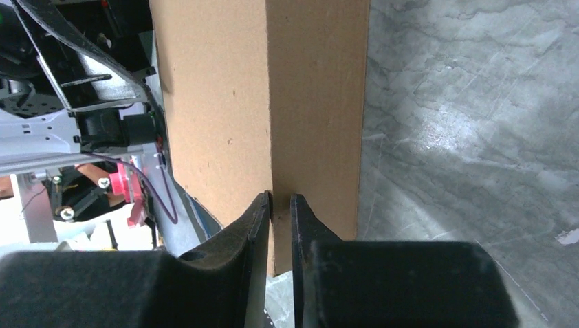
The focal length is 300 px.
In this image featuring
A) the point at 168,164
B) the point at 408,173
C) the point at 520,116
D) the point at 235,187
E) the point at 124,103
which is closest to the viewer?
the point at 520,116

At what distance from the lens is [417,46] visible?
0.431 feet

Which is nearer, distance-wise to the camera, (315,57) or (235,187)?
(315,57)

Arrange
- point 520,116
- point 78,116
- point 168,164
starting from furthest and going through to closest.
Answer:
point 168,164 → point 78,116 → point 520,116

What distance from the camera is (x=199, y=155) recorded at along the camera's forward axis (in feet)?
0.717

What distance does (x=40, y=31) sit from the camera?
236 millimetres

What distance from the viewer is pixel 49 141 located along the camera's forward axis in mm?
493

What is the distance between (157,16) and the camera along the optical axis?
249 mm

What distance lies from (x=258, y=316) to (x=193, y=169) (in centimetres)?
16.5

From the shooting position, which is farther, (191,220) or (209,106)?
(191,220)

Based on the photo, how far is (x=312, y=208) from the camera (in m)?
0.160

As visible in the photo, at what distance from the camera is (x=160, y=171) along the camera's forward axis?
708 millimetres

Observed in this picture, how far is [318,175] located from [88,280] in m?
0.130

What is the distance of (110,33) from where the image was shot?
304 millimetres

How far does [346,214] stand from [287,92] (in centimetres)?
8.3

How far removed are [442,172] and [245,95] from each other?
100mm

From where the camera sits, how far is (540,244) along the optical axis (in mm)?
106

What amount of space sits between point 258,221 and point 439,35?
0.345ft

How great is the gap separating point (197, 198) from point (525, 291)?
0.209m

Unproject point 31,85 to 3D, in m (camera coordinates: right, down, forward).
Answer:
(-0.292, -0.089, 0.340)

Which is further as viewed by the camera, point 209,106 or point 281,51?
point 209,106

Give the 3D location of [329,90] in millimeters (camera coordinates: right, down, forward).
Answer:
(19, -36, 145)

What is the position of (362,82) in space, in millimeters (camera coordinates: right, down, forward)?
(38, -42, 155)
